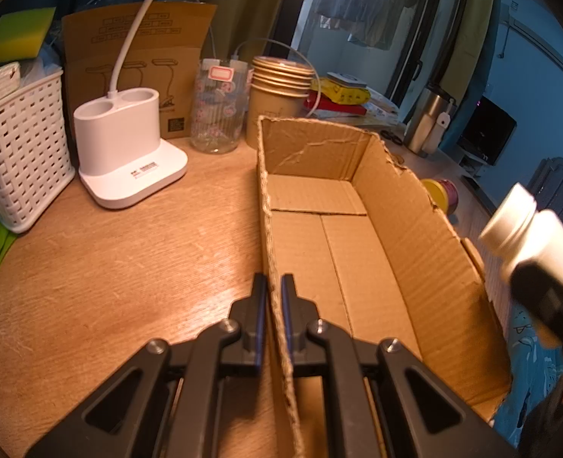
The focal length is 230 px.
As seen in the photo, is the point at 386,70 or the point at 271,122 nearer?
the point at 271,122

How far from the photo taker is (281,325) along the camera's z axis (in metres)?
0.08

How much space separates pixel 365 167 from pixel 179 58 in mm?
239

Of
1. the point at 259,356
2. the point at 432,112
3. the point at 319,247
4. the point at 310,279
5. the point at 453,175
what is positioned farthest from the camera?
the point at 453,175

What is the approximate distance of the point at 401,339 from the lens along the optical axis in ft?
0.47

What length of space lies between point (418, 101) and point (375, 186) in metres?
0.36

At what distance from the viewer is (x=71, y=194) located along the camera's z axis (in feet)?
0.50

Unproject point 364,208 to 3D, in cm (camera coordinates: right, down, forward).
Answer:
(8.7, -2.1, 23.3)

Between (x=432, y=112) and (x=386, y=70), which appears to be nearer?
(x=432, y=112)

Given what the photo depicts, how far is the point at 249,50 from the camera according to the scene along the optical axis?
0.34 meters

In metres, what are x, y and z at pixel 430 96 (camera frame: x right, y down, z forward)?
(0.315, -0.271, 0.356)

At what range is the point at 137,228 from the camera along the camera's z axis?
0.515ft

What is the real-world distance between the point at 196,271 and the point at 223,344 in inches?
3.45

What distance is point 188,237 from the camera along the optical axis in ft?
0.55

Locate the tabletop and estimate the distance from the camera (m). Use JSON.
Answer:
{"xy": [82, 281], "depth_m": 0.113}

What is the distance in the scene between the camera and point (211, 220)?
0.18m

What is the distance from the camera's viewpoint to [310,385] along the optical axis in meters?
0.11

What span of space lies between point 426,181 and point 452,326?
0.612 feet
